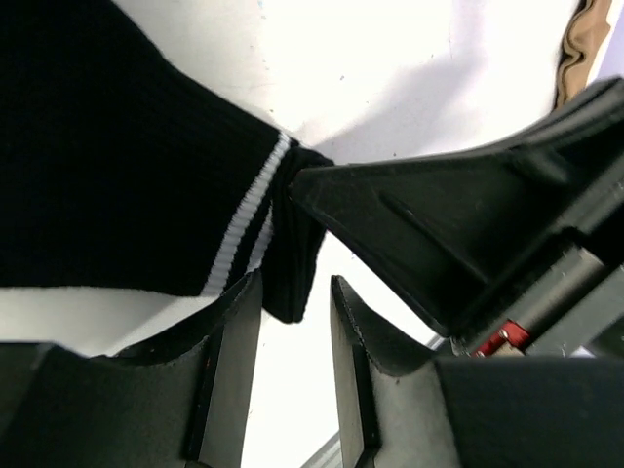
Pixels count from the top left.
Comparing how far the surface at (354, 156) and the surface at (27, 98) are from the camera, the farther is the surface at (354, 156).
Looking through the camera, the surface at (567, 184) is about 114 mm away.
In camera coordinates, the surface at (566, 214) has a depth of 111 mm.
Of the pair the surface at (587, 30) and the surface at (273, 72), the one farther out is the surface at (587, 30).
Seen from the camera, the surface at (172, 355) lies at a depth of 70 mm.
